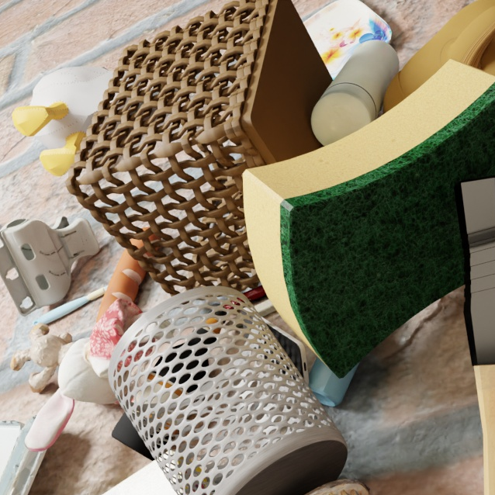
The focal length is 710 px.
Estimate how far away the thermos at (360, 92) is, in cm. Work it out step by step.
Edge pixels: (391, 46), (321, 145)
Physical size across the view: about 14.3 cm
Size in pixels = sqrt((391 - 321)^2 + (145 - 46)^2) = 121 px
Depth = focal length * physical size / size in pixels = 710 * 14.3 / 121 = 83.9 cm
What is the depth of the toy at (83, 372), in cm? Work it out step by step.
Edge pixels: (129, 297), (30, 449)
Physical size across the view: about 20.1 cm
Size in pixels = sqrt((129 - 30)^2 + (449 - 297)^2) = 181 px
Depth = focal length * physical size / size in pixels = 710 * 20.1 / 181 = 78.8 cm
